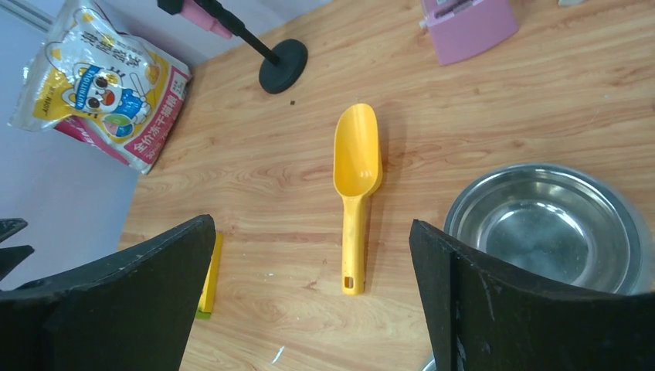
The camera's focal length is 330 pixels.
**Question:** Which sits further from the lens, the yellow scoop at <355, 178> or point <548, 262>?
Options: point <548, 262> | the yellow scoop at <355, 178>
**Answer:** the yellow scoop at <355, 178>

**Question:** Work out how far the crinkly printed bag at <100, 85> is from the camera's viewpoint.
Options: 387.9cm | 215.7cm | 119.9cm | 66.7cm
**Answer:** 66.7cm

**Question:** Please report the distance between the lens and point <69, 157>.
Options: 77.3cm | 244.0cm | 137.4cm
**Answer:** 77.3cm

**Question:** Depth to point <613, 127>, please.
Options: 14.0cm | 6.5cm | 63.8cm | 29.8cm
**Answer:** 29.8cm

